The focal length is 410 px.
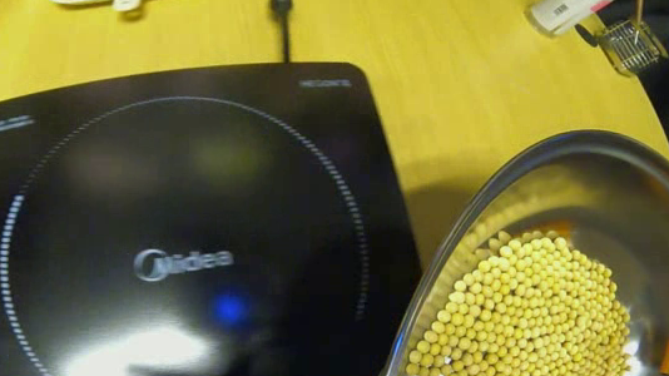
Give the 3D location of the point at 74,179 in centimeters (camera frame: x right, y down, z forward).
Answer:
(-14.0, -1.1, 18.5)

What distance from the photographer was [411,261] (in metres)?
0.237

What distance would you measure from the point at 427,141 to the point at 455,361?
208 mm

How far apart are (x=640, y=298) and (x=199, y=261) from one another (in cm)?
27.4

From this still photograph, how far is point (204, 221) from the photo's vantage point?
203 millimetres

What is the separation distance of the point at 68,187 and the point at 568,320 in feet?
0.960

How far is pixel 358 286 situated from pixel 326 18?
0.898 feet

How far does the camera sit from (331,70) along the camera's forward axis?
0.271 meters

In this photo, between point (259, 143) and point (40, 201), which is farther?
point (259, 143)

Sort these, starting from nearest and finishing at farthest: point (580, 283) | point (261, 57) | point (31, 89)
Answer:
point (580, 283)
point (31, 89)
point (261, 57)

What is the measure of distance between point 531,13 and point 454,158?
33.4 centimetres

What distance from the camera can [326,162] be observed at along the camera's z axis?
0.793ft

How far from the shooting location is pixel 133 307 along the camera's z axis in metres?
0.172

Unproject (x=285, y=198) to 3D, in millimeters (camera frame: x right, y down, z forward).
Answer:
(-28, 7, 224)

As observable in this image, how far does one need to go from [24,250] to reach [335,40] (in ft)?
0.978

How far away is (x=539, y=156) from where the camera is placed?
15.0 cm

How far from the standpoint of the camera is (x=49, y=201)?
17.6 cm

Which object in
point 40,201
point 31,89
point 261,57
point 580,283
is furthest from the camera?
point 261,57

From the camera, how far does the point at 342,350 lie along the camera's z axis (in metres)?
0.201

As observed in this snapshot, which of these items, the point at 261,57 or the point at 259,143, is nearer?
the point at 259,143

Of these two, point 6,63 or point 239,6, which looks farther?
point 239,6

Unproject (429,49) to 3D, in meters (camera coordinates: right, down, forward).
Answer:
(0.094, -0.158, 0.370)

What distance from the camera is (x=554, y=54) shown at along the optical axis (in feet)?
1.514
